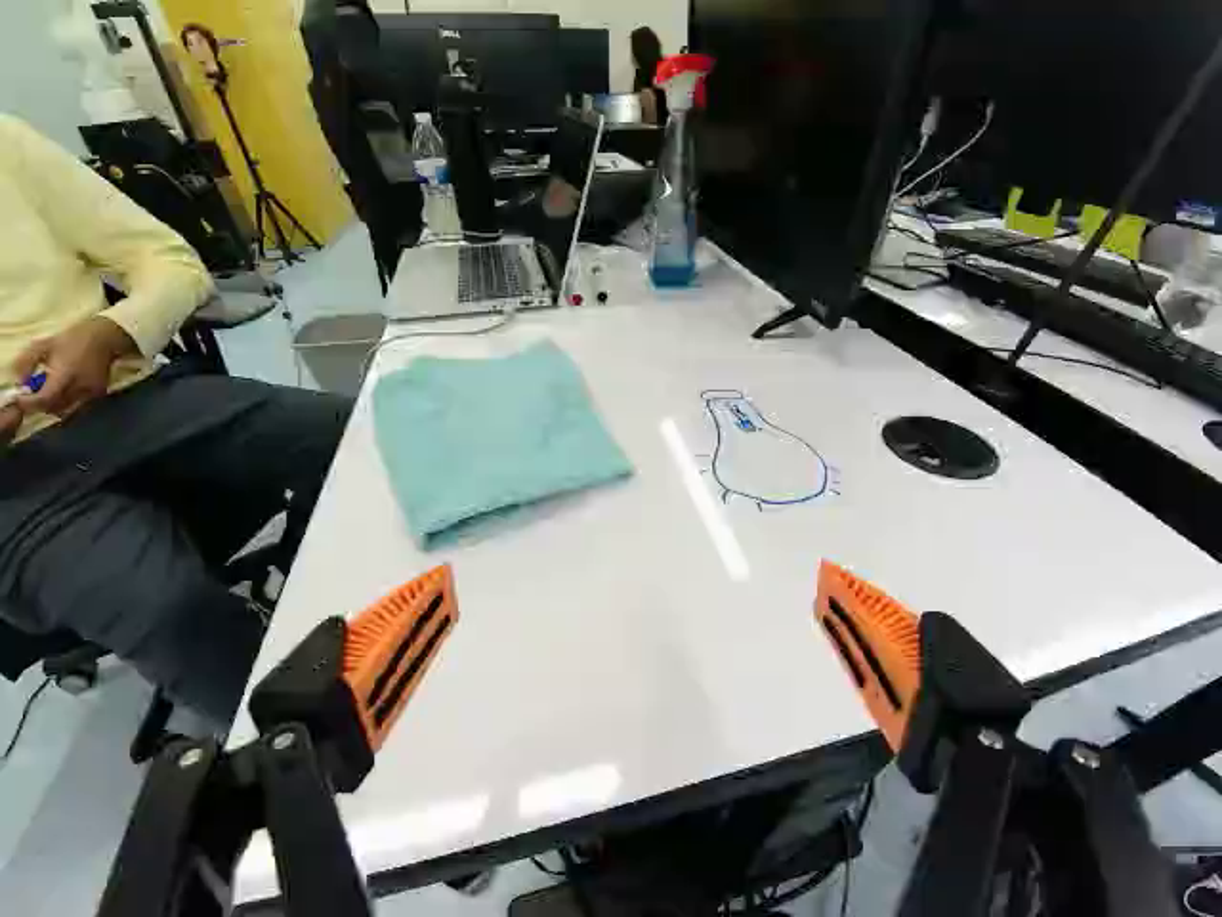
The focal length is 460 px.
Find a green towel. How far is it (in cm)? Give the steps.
Location: (491, 436)
Edge pixels: (382, 461), (589, 396)
Size in pixels = sqrt((589 - 382)**2 + (461 - 396)**2) = 217 px
Real size ~ 18.5 cm
Depth = focal length * real size / size in pixels = 460 * 18.5 / 217 = 39.2 cm
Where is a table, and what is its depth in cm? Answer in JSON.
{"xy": [631, 572], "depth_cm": 28.4}
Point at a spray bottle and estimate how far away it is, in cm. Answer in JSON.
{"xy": [676, 182], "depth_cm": 63.0}
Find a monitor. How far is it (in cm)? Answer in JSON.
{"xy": [802, 144], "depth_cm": 46.4}
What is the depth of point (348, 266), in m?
3.31
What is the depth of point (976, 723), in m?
0.10
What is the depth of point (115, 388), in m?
0.69
